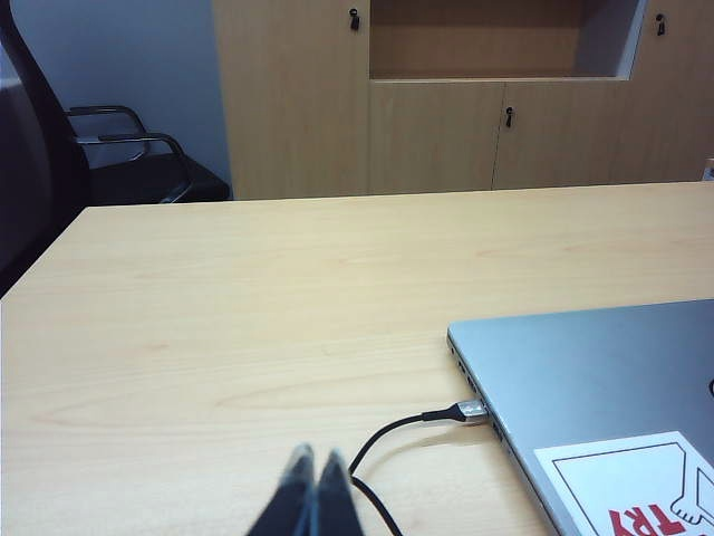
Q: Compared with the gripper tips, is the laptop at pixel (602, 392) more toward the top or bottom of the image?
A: Top.
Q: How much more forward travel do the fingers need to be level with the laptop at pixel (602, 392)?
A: Roughly 184 millimetres.
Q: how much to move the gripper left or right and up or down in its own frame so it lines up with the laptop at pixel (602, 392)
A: Right: 159 millimetres, then down: 148 millimetres.
